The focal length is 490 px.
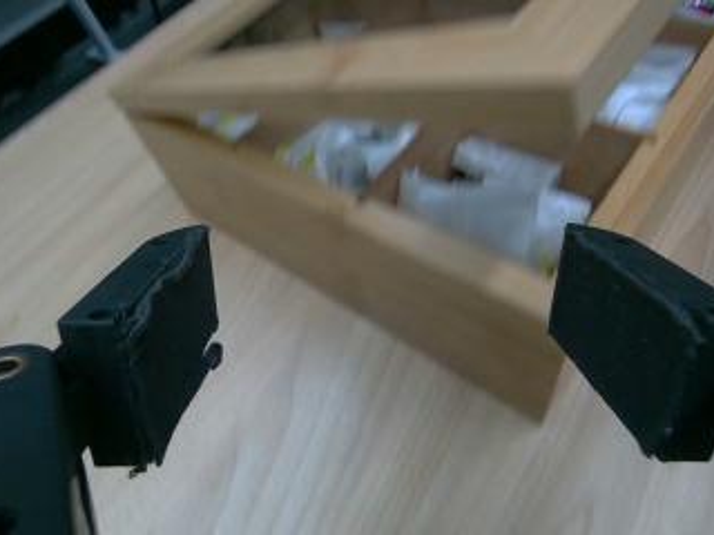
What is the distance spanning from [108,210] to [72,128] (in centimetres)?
12.8

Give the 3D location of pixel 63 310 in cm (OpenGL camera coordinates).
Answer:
(-16.5, -2.4, -26.9)

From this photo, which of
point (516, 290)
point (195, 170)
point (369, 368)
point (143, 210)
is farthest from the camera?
point (143, 210)

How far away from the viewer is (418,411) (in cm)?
19.7

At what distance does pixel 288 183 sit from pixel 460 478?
0.128 m

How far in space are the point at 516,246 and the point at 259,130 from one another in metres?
0.127

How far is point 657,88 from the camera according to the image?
8.05 inches

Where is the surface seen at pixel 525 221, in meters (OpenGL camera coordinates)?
(0.051, 0.014, -0.146)

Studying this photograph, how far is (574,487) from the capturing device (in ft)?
0.560

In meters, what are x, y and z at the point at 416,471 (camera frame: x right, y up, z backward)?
(0.022, -0.078, -0.184)

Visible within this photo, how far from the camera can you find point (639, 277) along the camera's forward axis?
6.8cm

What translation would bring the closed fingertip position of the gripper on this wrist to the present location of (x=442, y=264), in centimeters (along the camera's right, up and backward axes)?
(1.7, 0.3, -3.6)

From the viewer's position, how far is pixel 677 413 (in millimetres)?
62

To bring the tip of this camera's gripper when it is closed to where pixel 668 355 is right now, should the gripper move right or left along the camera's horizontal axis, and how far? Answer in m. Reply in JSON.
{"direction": "right", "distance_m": 0.031}

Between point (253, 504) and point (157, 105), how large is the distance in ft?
0.576

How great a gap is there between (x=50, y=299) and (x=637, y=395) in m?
0.301

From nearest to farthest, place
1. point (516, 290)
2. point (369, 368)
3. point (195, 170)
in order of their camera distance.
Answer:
point (516, 290), point (369, 368), point (195, 170)

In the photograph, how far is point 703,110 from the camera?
0.552 feet

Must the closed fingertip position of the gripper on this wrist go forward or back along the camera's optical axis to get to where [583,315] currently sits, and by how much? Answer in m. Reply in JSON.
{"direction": "back", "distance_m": 0.030}

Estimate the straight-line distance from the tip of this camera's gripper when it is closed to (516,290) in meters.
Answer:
0.044

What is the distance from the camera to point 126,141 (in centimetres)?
36.1

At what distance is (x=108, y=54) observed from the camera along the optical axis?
185.8 centimetres

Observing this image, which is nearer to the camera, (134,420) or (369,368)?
(134,420)

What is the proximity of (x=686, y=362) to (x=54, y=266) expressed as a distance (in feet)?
1.064

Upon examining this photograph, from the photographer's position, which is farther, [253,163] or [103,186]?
[103,186]

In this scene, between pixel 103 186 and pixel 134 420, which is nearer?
pixel 134 420

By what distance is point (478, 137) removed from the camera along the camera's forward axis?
0.205 metres
